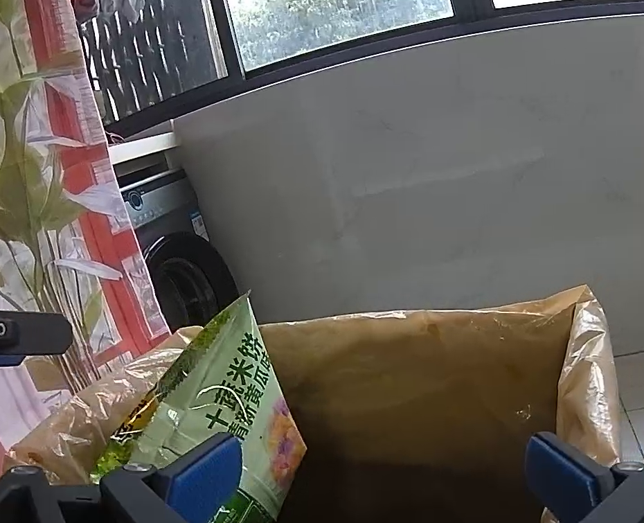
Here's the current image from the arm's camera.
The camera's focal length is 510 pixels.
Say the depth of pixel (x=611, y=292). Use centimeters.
~132.8 centimeters
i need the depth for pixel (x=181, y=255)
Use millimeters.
~1332 millimeters
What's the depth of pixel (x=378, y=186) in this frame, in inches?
~55.4 inches
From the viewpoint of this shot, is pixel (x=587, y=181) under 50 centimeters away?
No
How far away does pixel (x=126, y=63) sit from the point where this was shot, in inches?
~65.8 inches
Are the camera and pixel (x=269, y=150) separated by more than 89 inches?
No
